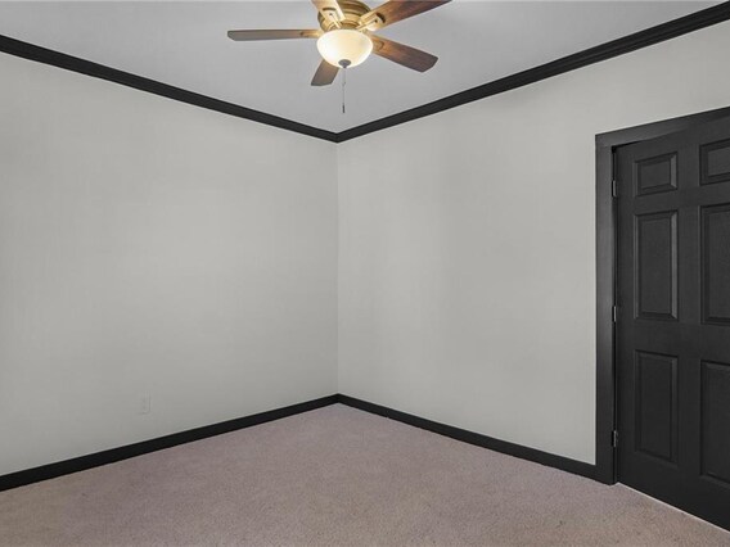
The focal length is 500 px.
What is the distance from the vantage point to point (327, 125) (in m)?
4.45

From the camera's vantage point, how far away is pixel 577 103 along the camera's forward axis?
3094 millimetres

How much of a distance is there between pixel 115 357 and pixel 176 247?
869mm

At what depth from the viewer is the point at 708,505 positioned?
8.26 ft

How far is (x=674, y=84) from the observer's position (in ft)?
8.87

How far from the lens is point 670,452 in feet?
8.87

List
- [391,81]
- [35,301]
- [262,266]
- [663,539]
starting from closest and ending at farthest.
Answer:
[663,539] < [35,301] < [391,81] < [262,266]

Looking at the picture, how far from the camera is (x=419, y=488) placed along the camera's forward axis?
289 cm

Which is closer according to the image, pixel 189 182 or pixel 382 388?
pixel 189 182

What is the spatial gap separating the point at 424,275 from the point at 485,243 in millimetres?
620

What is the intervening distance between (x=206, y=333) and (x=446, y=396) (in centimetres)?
191

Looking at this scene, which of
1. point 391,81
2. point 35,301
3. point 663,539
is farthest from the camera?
point 391,81

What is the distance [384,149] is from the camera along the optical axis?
432 cm

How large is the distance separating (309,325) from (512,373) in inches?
74.1

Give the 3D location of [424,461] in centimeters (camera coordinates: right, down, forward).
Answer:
(40, 125, 330)

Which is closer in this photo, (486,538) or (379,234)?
(486,538)

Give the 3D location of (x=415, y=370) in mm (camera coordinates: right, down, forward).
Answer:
(416, 797, 4080)

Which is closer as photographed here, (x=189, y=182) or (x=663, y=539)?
(x=663, y=539)

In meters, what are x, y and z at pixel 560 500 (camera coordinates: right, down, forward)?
(1.08, 1.25, 2.75)

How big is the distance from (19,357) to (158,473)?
1074 mm

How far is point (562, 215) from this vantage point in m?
3.17

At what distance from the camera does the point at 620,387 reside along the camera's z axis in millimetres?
2946

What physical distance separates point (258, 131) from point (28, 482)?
9.57 ft
